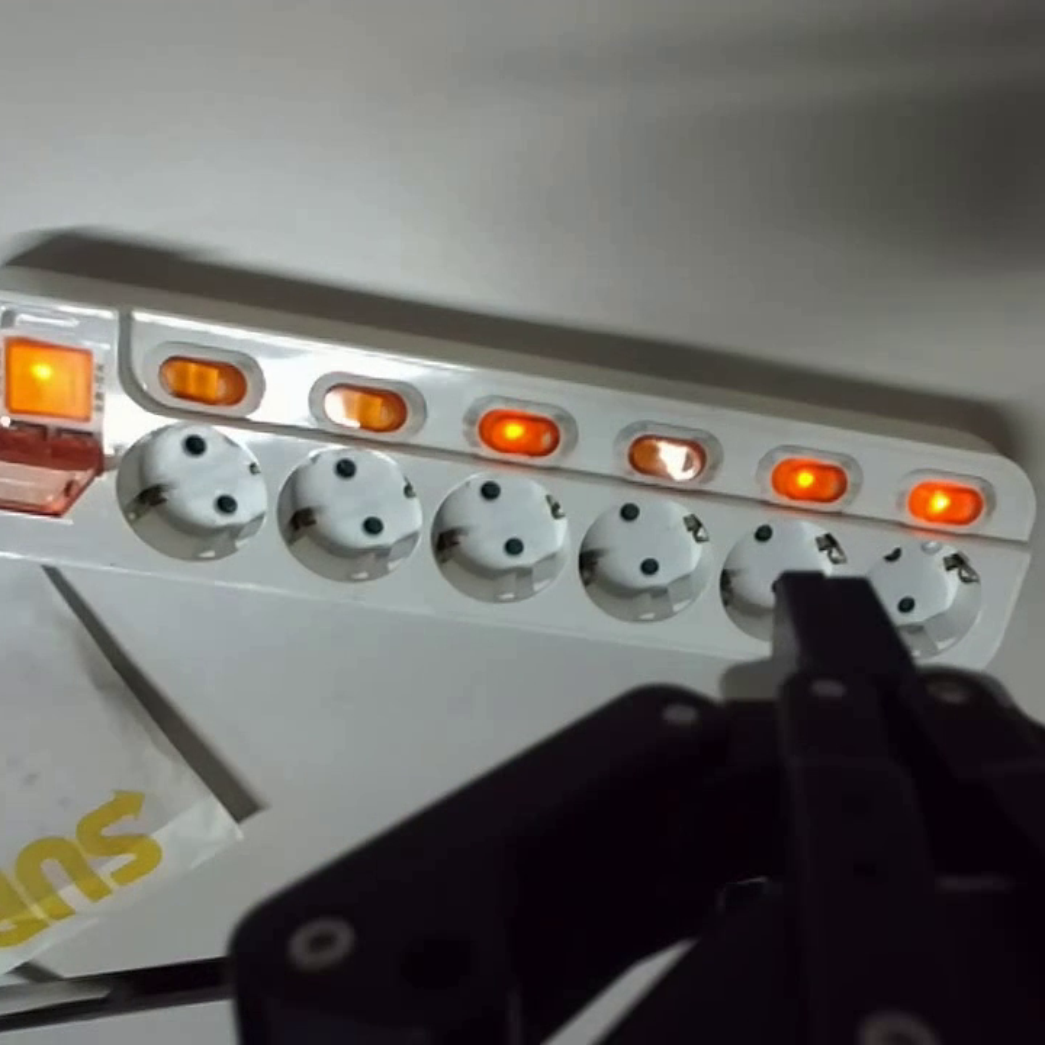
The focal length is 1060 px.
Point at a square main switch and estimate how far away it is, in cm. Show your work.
Location: (50, 378)
Endpoints: (3, 377), (94, 384)
Apparent size = sqrt((94 - 3)^2 + (384 - 377)^2) = 91 px
Physical size ≈ 2.3 cm
Distance = focal length * physical size / apparent size = 1060 * 2.3 / 91 = 26.8 cm
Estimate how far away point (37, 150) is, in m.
0.288
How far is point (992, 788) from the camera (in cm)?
10.2
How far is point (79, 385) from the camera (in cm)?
28.1
